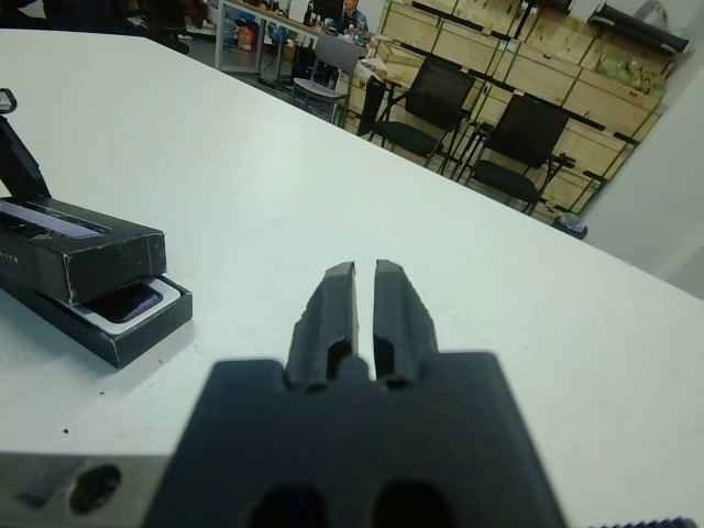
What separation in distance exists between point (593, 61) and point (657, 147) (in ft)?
3.247

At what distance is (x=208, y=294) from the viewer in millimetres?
229

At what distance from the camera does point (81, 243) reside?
0.151m

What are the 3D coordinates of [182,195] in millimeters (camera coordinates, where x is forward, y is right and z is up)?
(312, -173, 83)

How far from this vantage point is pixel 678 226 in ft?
8.090

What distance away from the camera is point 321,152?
1.739ft

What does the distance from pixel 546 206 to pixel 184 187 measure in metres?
3.351

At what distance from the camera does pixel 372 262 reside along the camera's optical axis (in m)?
0.324

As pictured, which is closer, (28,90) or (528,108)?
(28,90)

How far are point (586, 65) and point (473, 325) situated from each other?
3.711 metres

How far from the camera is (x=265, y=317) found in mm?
229

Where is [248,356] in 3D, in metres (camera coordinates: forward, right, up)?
(0.200, -0.070, -0.046)

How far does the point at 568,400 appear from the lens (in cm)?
25.8

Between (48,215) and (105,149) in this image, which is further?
(105,149)

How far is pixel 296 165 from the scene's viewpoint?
1.491 ft

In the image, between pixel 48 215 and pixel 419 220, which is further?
pixel 419 220

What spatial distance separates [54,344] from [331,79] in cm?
384.2

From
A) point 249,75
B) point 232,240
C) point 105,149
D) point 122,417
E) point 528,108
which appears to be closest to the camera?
point 122,417

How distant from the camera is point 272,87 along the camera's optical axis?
395.7 cm

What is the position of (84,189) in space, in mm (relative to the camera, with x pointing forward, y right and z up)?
(273, -237, 79)

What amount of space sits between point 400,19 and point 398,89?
96.8cm

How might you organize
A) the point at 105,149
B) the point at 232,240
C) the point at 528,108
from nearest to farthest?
the point at 232,240, the point at 105,149, the point at 528,108

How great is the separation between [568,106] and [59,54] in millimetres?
3287
